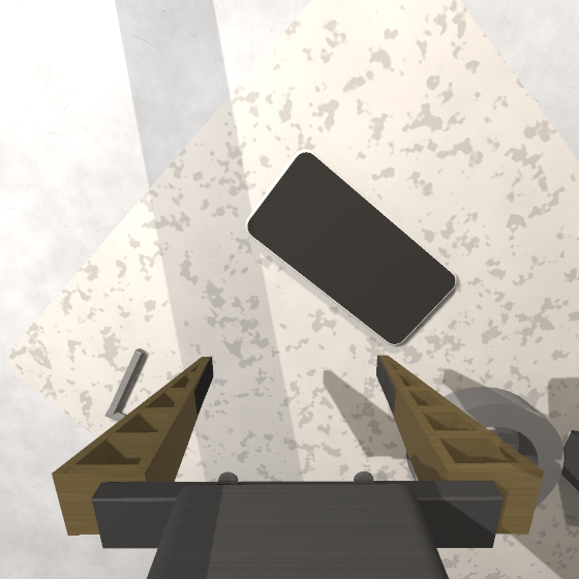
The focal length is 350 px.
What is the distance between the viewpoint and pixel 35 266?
26.2 centimetres

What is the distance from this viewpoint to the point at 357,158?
238 mm

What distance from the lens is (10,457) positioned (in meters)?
0.31

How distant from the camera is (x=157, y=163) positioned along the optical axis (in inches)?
9.52

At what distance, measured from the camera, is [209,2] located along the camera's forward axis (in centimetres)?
21.7

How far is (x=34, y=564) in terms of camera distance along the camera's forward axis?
339 millimetres

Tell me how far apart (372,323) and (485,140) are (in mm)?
147

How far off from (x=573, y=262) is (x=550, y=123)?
0.10 meters

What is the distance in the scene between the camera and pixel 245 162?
24.0 cm

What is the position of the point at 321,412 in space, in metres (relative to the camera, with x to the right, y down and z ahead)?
(0.026, 0.102, 0.290)

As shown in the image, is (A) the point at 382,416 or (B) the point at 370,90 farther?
(A) the point at 382,416

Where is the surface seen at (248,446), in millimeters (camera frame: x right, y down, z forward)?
(-35, 135, 300)

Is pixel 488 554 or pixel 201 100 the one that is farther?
pixel 488 554

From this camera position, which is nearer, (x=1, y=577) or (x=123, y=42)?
(x=123, y=42)

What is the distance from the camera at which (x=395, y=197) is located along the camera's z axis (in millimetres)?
245

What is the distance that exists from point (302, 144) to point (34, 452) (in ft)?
1.12

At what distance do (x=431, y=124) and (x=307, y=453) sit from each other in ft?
0.90
